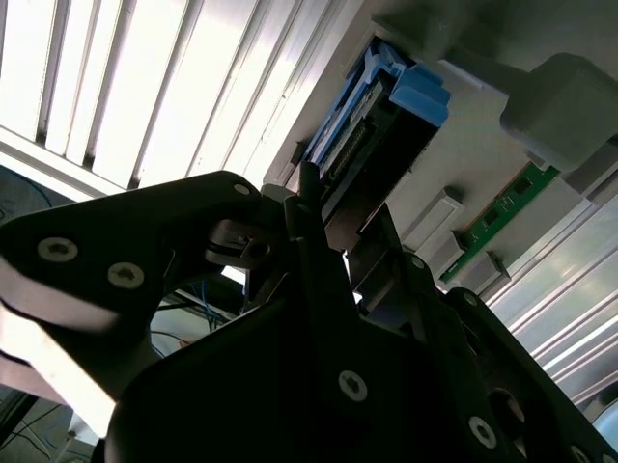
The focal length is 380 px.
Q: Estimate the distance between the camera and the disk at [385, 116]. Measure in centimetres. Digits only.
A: 11.1
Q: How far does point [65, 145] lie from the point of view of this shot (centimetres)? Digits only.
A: 30.7
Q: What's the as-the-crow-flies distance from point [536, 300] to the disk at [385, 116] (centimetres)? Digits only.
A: 29.8
